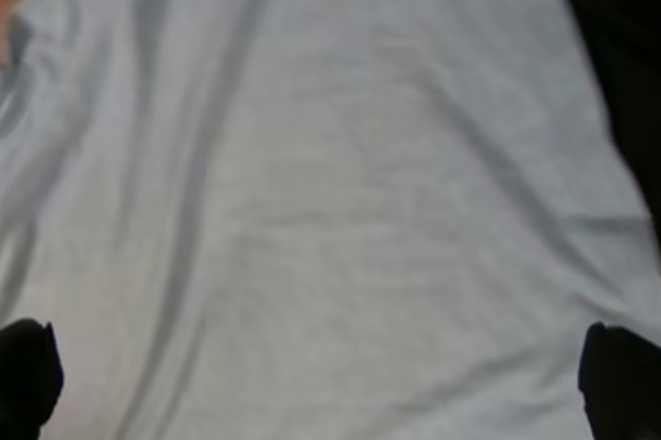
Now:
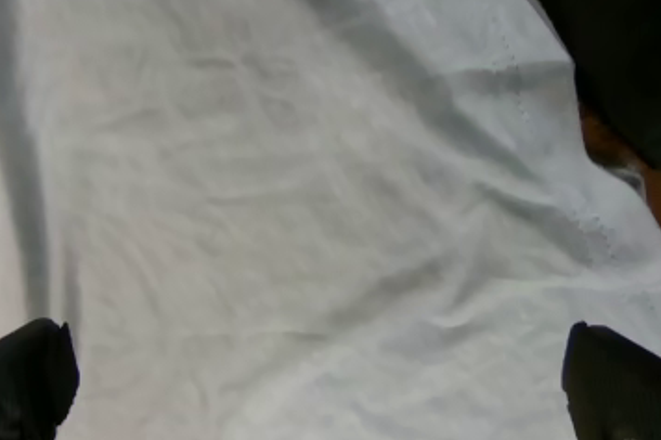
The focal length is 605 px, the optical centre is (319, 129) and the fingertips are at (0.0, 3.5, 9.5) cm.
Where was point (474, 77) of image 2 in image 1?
[582, 220]
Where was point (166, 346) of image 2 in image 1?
[274, 412]
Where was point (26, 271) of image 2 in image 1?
[156, 335]
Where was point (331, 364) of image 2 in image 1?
[426, 433]
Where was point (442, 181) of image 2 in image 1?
[547, 289]
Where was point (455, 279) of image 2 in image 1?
[545, 364]
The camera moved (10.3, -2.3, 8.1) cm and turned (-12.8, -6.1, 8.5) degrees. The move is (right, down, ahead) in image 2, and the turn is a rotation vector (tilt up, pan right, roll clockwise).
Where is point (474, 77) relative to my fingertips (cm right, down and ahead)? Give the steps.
Same point in image 1: (582, 220)
Lens distortion: small
Corrected for the turn = (582, 220) rotated by (12.8, 6.1, -8.5) degrees = (663, 39)
Parallax in x = 663 - 474 = 189 px
Pixels from centre = 663 - 319 = 344 px
Depth = (focal length * move right - pixels from centre * move ahead) / parallax = (605 * 10.3 - 344 * 8.1) / 189 = (6231.5 - 2786.4) / 189 = 3445.1 / 189 = 18.2 cm
Right of the camera = (x - centre x) * depth / focal length = (474 - 319) * 18.2 / 605 = 4.7 cm
Down from the camera = (y - centre y) * depth / focal length = (77 - 129) * 18.2 / 605 = -1.6 cm
Offset = (right, down, depth) - fingertips = (4.7, -1.6, 18.2) - (0.0, 3.5, 9.5) = (4.7, -5.1, 8.7) cm
Between the fingers? no
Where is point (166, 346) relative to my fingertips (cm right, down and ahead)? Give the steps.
Same point in image 1: (274, 412)
Lens distortion: small
Corrected for the turn = (274, 412) rotated by (12.8, 6.1, -8.5) degrees = (369, 260)
Parallax in x = 369 - 166 = 203 px
Pixels from centre = 369 - 319 = 50 px
Depth = (focal length * move right - pixels from centre * move ahead) / parallax = (605 * 10.3 - 50 * 8.1) / 203 = (6231.5 - 405) / 203 = 5826.5 / 203 = 28.7 cm
Right of the camera = (x - centre x) * depth / focal length = (166 - 319) * 28.7 / 605 = -7.3 cm
Down from the camera = (y - centre y) * depth / focal length = (346 - 129) * 28.7 / 605 = 10.3 cm
Offset = (right, down, depth) - fingertips = (-7.3, 10.3, 28.7) - (0.0, 3.5, 9.5) = (-7.3, 6.8, 19.2) cm
Between the fingers? no
